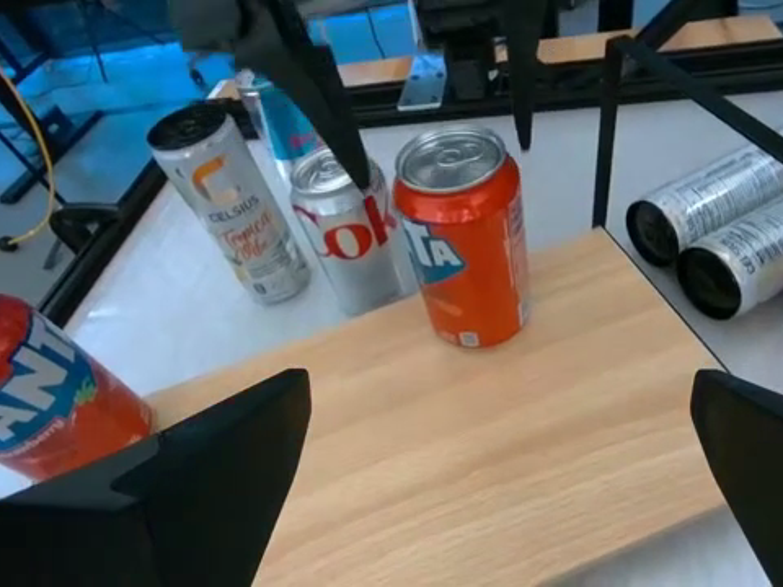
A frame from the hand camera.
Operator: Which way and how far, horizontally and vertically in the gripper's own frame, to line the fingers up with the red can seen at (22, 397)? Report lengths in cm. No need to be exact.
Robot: Left by 21 centimeters; down by 7 centimeters.
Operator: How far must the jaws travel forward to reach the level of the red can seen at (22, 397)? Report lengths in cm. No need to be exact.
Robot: 12 centimeters.
